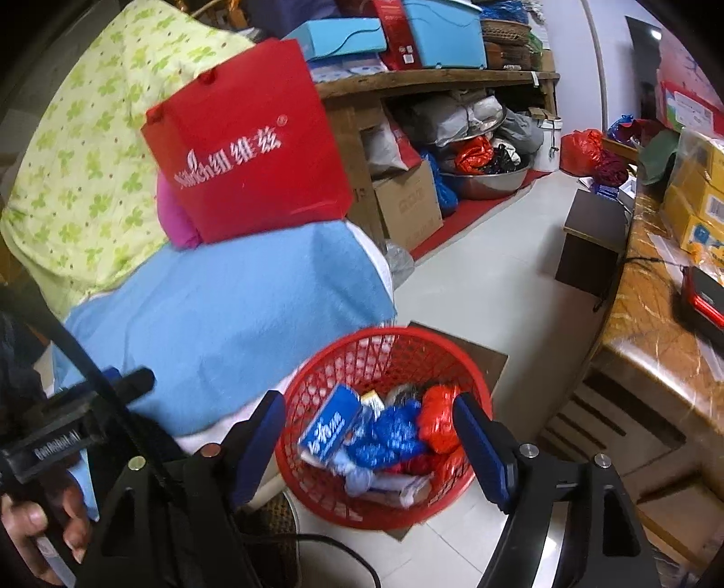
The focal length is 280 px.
A straight line from point 319,118 to the red mat at 471,211 would be 965 mm long.
Of the cardboard box at 410,204 and the metal basin at 487,181, the camera is closer to the cardboard box.
When the red mat at 471,211 and the tiled floor at 489,281 are compared by camera distance, the farther is the red mat.
Point 194,409 sits 293 mm from the camera.
Point 215,263 appears at a camera distance of 475 mm.
